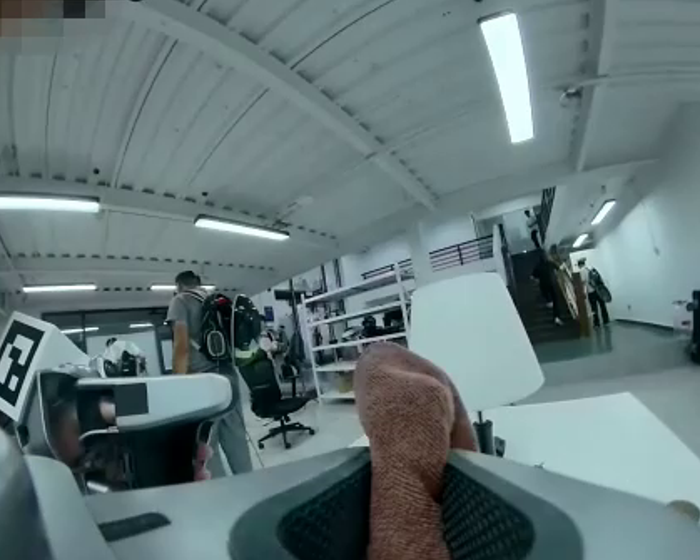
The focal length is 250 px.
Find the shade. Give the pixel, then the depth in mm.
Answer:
(475, 340), 289 mm

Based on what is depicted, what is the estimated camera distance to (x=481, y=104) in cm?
189.4

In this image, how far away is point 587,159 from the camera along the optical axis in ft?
7.522

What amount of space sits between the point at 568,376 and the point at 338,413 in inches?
131.03

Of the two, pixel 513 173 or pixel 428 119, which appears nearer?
pixel 428 119

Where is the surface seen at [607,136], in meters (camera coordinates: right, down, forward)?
(2.735, -1.845, 1.834)

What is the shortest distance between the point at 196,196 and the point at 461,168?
3.134 m

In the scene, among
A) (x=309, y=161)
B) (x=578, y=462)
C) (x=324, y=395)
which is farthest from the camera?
(x=324, y=395)

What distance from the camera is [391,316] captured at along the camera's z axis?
381.7cm

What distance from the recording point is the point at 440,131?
2.291 m

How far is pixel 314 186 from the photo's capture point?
10.193 feet

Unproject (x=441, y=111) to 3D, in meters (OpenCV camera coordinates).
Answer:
(0.743, -1.557, 2.036)

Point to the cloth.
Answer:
[401, 507]

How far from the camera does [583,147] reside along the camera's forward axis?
1930 mm

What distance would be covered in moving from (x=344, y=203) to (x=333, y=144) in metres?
1.177

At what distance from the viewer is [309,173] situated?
9.362 ft

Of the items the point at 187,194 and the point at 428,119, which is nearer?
the point at 428,119

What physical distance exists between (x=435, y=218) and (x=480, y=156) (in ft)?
3.870

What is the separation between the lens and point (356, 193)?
3.362 meters
